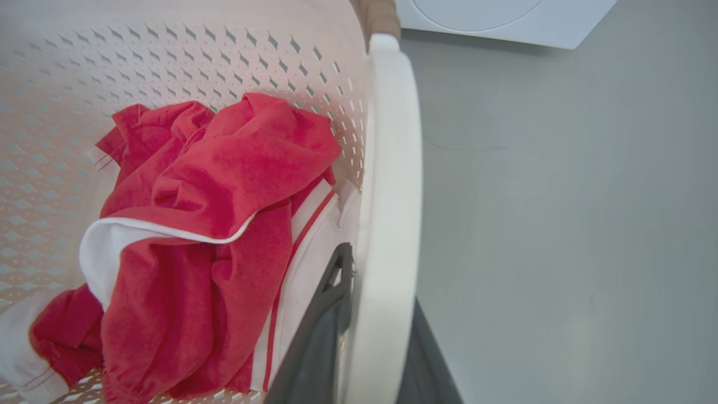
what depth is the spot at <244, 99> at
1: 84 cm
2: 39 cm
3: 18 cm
3
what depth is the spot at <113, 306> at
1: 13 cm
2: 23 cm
1
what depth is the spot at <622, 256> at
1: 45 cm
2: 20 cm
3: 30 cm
2
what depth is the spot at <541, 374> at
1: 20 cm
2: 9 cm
1
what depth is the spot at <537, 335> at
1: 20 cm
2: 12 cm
1
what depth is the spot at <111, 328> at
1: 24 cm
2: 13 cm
2
